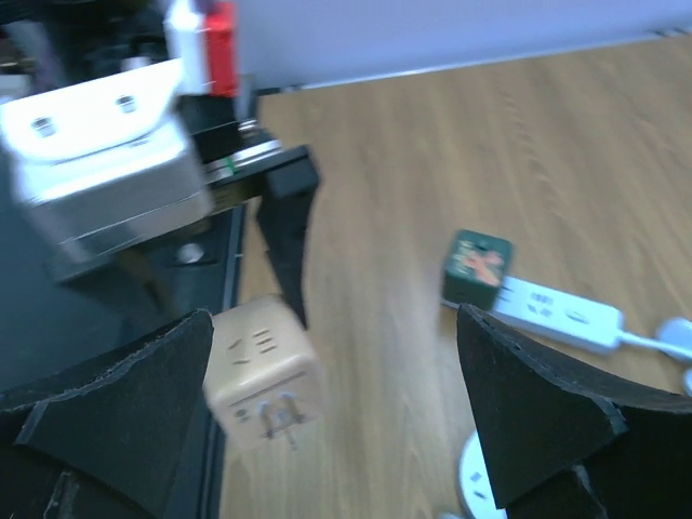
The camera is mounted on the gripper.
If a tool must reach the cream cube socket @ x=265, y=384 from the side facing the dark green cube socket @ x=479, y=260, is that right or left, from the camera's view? right
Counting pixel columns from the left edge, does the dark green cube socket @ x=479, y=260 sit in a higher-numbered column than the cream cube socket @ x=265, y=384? yes
